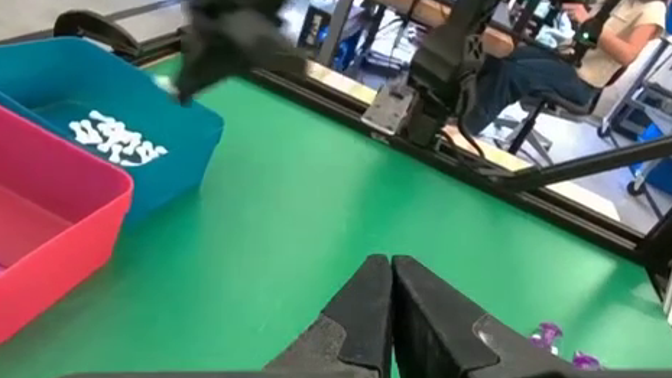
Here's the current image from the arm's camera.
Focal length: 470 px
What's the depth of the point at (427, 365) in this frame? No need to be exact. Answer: Around 0.07 m
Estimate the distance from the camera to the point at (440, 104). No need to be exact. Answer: Around 0.65 m
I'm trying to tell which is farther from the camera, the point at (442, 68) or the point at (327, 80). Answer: The point at (327, 80)
